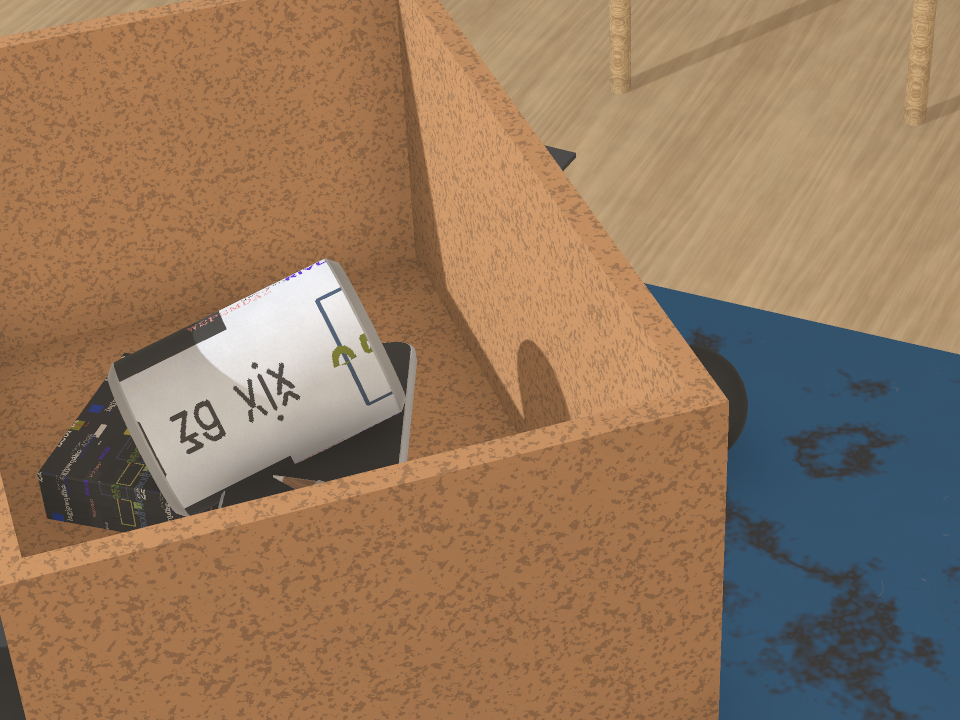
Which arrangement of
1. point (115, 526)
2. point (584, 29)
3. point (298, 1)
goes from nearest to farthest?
point (115, 526)
point (298, 1)
point (584, 29)

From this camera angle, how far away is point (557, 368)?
0.911m

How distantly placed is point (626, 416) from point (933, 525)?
26.1 cm

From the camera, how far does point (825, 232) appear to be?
247.4 cm

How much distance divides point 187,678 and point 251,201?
15.27 inches

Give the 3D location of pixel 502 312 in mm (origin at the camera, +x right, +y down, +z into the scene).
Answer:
(10, -22, 979)

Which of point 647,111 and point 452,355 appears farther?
point 647,111

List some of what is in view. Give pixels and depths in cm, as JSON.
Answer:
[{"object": "can", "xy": [256, 387], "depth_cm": 87.7}]

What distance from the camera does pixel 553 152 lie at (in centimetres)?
121.2

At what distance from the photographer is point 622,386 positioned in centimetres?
82.7

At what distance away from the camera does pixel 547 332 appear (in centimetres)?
91.3

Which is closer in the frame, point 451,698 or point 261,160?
point 451,698

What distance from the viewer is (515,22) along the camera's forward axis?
292.2 centimetres

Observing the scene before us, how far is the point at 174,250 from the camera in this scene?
107.6cm

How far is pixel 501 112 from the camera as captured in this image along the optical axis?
0.915 meters

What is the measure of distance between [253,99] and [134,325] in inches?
5.39

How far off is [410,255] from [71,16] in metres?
1.993

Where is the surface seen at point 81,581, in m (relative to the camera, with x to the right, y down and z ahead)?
(-0.131, 0.073, 0.697)
